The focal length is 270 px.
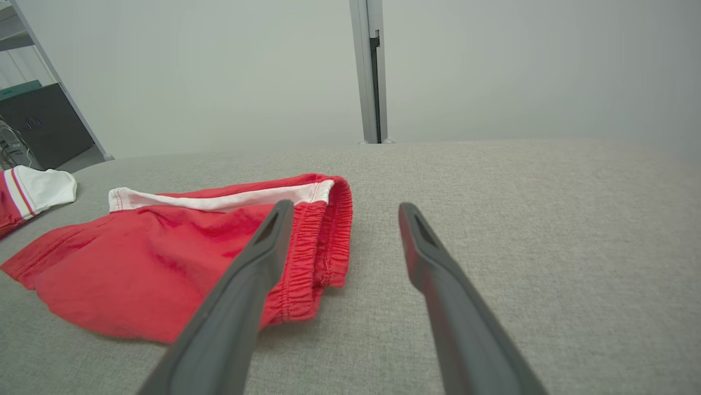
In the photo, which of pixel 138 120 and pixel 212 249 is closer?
pixel 212 249

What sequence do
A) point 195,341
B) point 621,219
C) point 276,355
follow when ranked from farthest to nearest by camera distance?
1. point 621,219
2. point 276,355
3. point 195,341

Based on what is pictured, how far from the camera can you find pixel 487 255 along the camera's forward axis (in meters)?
0.205

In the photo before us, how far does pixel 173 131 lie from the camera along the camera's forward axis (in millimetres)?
842

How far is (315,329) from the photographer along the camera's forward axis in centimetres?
17.6

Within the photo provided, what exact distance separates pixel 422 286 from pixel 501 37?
0.645 metres

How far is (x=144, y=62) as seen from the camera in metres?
0.734

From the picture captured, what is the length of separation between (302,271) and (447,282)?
10.7 centimetres

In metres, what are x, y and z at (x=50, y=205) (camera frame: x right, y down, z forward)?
(-0.433, 0.017, 0.367)

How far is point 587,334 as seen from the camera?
0.494 feet

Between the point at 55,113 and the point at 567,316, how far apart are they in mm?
2562

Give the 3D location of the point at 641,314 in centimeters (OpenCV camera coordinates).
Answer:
(18.0, 7.5, 15.5)

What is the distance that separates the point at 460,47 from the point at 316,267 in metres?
0.590

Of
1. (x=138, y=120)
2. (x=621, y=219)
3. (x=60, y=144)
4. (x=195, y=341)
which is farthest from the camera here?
(x=60, y=144)

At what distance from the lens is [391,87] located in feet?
2.101

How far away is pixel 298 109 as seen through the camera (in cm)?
71.6

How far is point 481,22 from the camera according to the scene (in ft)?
1.756

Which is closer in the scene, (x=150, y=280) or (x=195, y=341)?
(x=195, y=341)

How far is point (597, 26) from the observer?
0.491 metres

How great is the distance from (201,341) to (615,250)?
10.69 inches

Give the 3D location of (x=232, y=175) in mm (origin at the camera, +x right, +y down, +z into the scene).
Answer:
(-164, -26, 376)

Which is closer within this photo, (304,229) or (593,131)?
(304,229)

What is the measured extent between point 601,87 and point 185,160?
839mm
